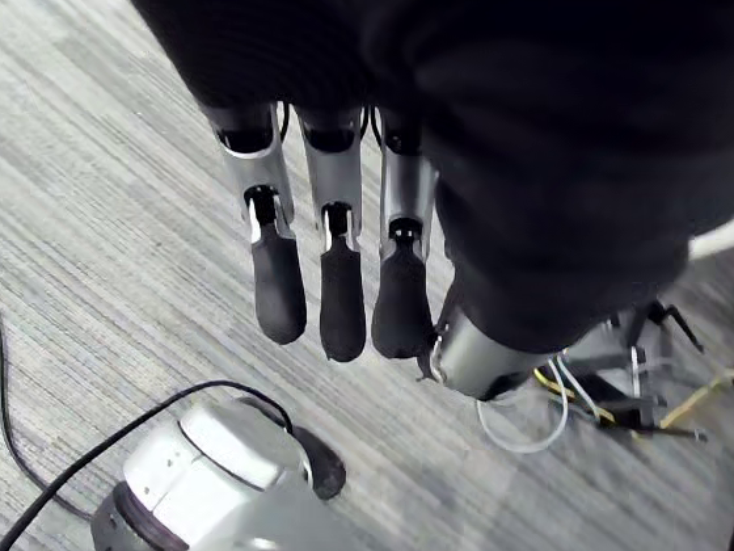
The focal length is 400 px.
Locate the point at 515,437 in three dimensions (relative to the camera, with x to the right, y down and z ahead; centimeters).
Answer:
(24.9, 27.1, 64.2)

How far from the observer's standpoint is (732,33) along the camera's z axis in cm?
3.7

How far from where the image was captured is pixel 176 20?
0.069 metres

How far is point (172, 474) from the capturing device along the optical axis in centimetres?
25.3

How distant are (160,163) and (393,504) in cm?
62.1

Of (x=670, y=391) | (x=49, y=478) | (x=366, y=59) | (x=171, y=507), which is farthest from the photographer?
(x=670, y=391)

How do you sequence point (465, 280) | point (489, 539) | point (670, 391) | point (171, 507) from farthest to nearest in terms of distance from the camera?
point (670, 391) > point (489, 539) > point (171, 507) > point (465, 280)

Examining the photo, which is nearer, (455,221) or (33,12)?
(455,221)

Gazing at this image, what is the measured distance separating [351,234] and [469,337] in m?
0.060

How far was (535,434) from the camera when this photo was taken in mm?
652

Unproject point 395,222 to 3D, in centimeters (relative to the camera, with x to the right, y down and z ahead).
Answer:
(1.0, -1.9, 14.2)

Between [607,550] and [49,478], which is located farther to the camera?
[607,550]

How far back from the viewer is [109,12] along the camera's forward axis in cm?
67.6

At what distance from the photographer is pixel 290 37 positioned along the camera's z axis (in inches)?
2.63

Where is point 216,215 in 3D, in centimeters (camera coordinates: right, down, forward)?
(-23.0, -9.1, 62.3)

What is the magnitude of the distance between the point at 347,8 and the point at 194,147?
669 millimetres

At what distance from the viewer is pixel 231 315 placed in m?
0.589

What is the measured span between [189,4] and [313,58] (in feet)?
0.068

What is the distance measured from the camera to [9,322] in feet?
1.714

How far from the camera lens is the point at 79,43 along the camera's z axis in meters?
0.649

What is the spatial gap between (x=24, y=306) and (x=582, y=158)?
67.1 centimetres

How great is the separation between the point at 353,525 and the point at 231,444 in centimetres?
38.7

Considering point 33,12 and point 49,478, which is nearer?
point 49,478
